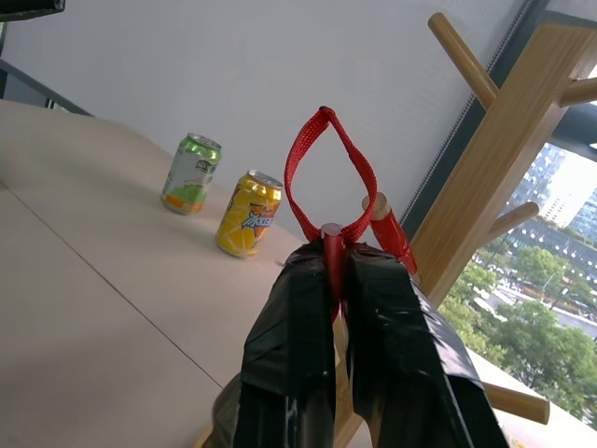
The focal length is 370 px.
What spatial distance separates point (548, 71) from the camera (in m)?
0.140

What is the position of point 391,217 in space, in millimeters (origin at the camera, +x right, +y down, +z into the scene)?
(38, -3, 143)

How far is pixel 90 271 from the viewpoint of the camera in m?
0.325

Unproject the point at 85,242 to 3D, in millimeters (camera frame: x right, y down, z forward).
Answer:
(-204, 18, 359)

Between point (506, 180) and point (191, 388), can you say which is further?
point (191, 388)

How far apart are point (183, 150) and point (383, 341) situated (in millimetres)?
484

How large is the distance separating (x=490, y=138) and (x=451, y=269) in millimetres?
55

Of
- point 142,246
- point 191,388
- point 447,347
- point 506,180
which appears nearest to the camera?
point 447,347

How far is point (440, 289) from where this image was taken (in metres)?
0.155

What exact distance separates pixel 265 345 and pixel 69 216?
40.3 centimetres

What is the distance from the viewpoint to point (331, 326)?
0.064m

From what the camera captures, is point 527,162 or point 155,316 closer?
point 527,162

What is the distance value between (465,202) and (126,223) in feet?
1.262

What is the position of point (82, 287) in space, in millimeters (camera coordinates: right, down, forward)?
(-175, 52, 303)

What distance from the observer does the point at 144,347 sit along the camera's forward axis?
0.273 metres

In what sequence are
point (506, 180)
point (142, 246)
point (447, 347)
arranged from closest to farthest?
point (447, 347) < point (506, 180) < point (142, 246)

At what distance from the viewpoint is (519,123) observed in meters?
0.143

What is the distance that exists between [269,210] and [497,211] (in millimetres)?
339

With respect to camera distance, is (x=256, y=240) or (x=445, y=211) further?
(x=256, y=240)

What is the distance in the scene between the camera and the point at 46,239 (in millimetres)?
338

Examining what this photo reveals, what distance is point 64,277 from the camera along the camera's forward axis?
0.303 metres

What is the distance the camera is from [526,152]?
14.4cm

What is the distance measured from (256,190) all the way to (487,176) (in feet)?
1.106
